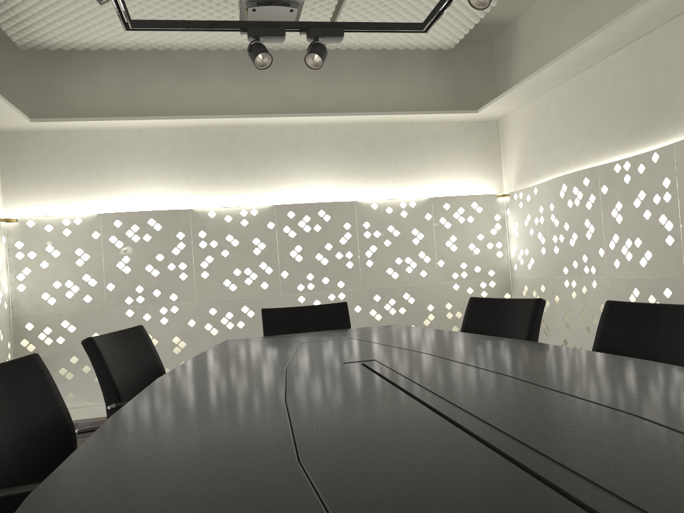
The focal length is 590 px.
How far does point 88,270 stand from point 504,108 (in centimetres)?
319

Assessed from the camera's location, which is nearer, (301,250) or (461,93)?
(301,250)

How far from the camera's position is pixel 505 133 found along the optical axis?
15.3 feet

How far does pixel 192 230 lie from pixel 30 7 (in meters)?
1.63

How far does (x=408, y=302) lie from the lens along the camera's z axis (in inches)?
174

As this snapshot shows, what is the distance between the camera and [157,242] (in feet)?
13.5

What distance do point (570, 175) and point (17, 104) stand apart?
373cm

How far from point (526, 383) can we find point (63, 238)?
3619 mm

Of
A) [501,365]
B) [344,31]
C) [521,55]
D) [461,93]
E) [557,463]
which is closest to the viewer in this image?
[557,463]

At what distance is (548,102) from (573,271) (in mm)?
1180

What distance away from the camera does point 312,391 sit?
1278 mm

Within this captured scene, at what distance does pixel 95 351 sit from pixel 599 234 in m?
2.84

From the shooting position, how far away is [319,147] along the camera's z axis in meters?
4.50

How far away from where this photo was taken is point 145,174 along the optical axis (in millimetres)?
4247

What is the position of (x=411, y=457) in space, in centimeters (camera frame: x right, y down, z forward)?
(9, 27, 79)

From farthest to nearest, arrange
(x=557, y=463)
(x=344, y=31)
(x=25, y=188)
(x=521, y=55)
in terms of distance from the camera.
(x=521, y=55) > (x=25, y=188) > (x=344, y=31) > (x=557, y=463)

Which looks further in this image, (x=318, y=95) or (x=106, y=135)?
(x=318, y=95)

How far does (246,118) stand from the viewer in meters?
4.18

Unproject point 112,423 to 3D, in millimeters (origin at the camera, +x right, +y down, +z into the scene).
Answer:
(-431, 313, 1112)

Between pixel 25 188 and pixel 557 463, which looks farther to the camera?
pixel 25 188

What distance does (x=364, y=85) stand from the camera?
458 cm

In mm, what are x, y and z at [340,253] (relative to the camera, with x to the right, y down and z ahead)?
(-7, -22, 4355)

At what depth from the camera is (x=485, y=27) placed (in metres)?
4.50
